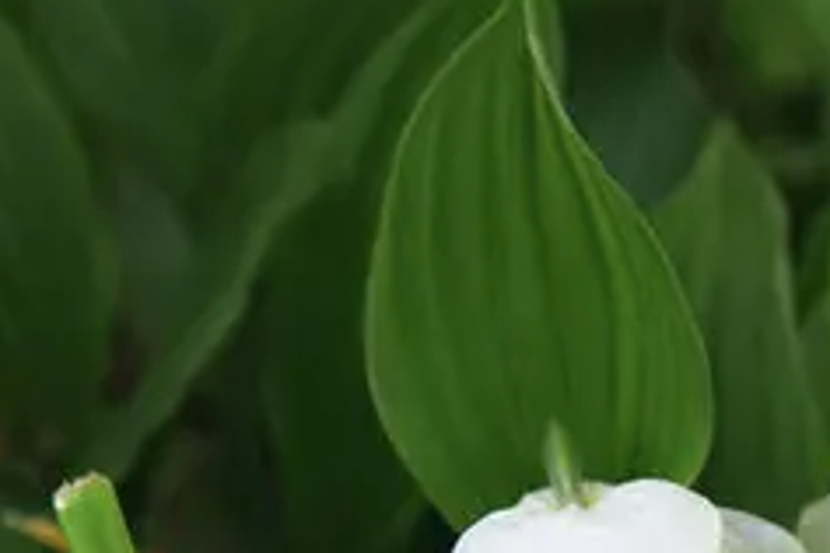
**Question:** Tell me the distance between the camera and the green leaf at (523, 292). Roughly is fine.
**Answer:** 0.68 meters

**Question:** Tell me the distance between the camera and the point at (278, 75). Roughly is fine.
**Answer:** 0.79 meters

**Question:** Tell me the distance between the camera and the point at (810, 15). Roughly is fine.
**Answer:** 0.89 meters

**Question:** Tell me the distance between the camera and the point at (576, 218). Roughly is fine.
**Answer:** 0.67 meters

